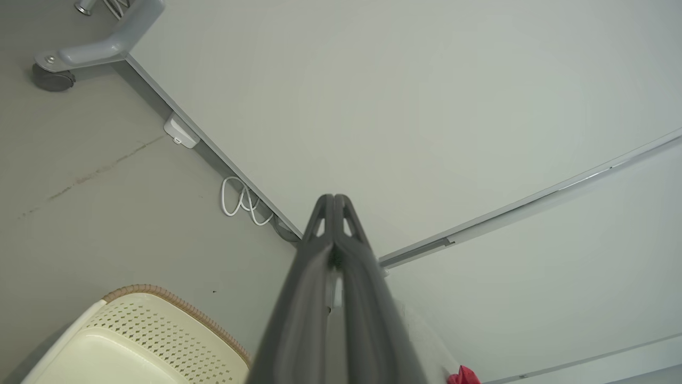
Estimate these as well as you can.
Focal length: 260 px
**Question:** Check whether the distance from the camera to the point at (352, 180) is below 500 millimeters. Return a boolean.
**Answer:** False

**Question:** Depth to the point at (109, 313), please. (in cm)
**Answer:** It's 36.8 centimeters away.

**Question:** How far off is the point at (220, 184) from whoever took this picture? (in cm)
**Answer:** 79.3 centimeters, roughly.

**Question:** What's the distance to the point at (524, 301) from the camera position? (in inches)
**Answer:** About 40.4 inches.

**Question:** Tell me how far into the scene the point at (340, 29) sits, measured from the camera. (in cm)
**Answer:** 57.7 centimeters.

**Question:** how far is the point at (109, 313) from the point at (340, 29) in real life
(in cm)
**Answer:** Roughly 67.2 centimeters in a straight line.

